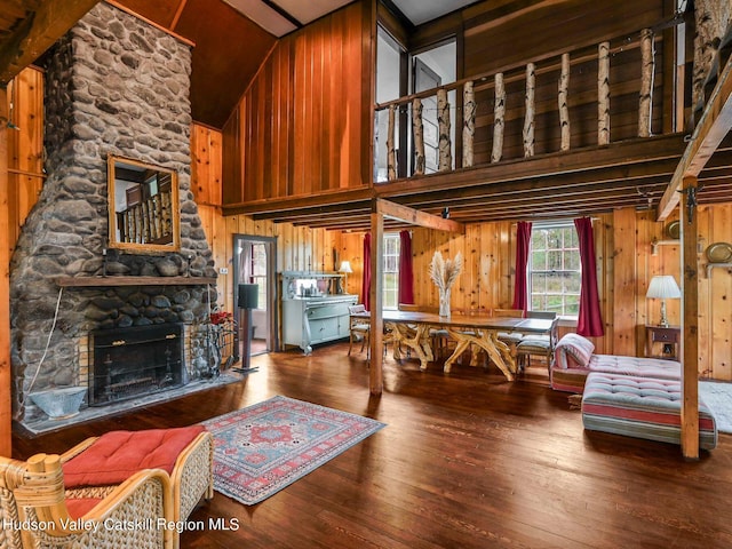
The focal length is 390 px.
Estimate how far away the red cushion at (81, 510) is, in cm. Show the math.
Opposite edges: (65, 501), (101, 500)
Physical span ≈ 15.0 cm
Apparent span = √((101 − 65)² + (501 − 500)²) = 36 px
Distance = focal length × physical span ÷ apparent span = 390 × 15.0 ÷ 36 = 162.5 cm
